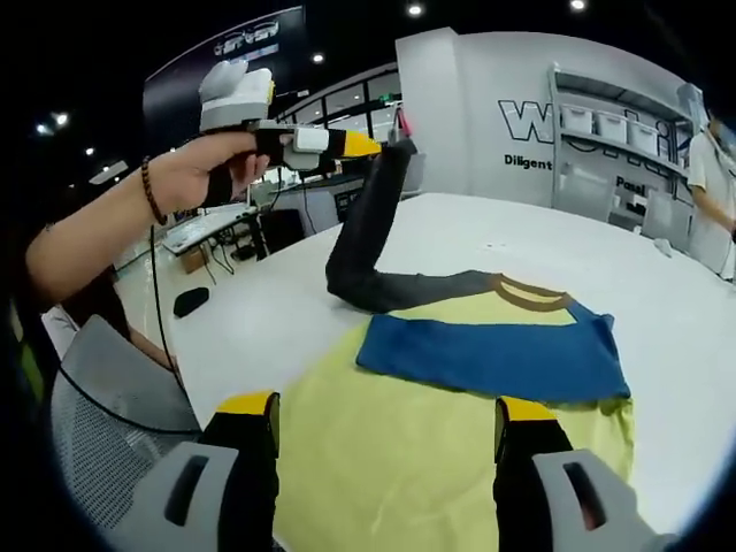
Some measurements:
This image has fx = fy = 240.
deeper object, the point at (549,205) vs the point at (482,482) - the point at (549,205)
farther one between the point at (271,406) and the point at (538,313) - the point at (538,313)
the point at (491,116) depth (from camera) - 76 inches
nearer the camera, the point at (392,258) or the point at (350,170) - the point at (392,258)
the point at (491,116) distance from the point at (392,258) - 100 inches
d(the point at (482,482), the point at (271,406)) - 6 inches
